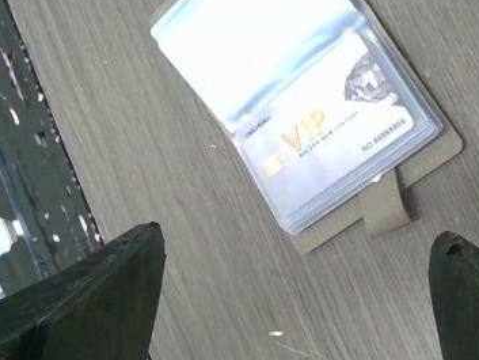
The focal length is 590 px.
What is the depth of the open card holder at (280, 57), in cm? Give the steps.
True span ≈ 9.9 cm
Edges: (227, 134), (383, 25)
Span in pixels = √((383 - 227)² + (134 - 25)²) = 190 px
Depth = focal length · true span / span in pixels = 590 · 9.9 / 190 = 30.7 cm
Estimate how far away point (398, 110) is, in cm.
26.9
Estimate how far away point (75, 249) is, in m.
0.391
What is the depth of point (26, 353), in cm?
7.9
